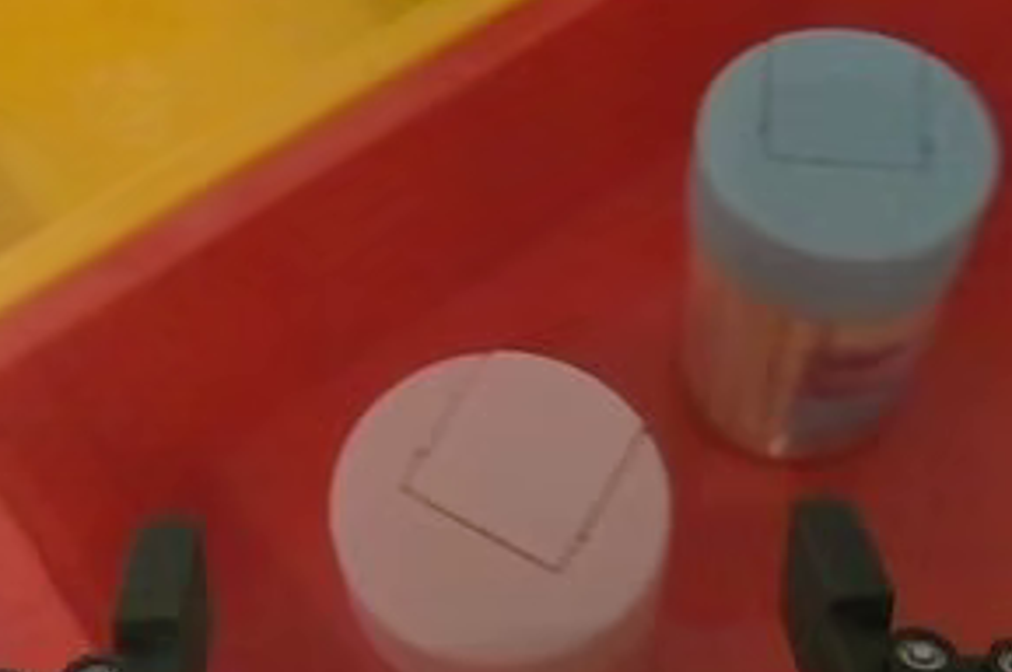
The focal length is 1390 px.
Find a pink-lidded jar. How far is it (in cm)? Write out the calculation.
Location: (502, 512)
Edge pixels: (334, 544), (656, 590)
Apparent span = √((656 - 334)² + (590 - 544)²) = 325 px
Actual span ≈ 4.6 cm
Depth = focal length × actual span / apparent span = 1390 × 4.6 / 325 = 19.7 cm
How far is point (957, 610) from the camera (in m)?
0.268
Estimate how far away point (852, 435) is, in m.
0.278
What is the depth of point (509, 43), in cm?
26.9
